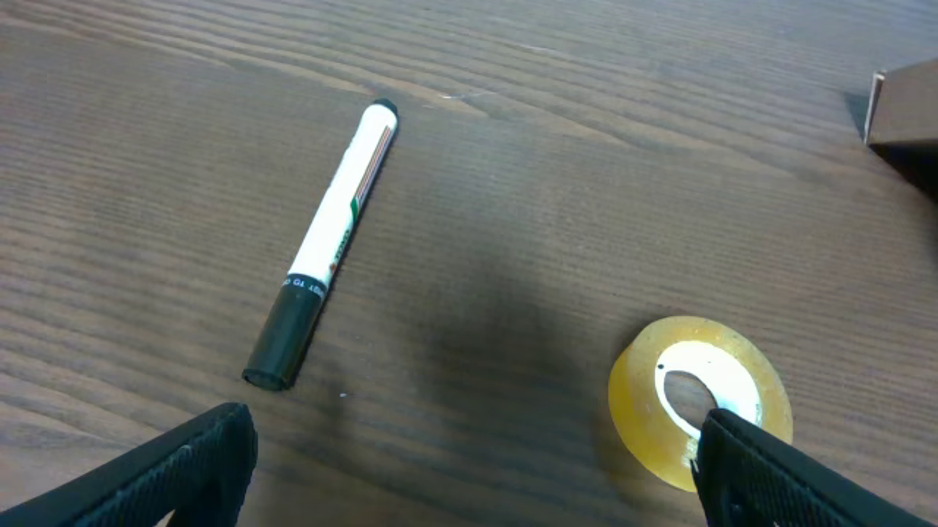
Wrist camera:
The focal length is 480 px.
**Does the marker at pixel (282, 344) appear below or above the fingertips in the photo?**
In the photo, the marker at pixel (282, 344) is above the fingertips.

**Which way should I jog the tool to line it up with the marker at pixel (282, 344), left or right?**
Left for the marker at pixel (282, 344).

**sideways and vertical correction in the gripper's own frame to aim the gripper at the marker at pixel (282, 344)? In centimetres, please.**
You'd move 6.3 centimetres left and 2.2 centimetres down.

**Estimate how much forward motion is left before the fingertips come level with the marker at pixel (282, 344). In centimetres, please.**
6.1 centimetres in the pointing direction.

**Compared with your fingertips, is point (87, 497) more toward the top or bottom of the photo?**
Point (87, 497) is nearer the bottom of the photo than the fingertips.

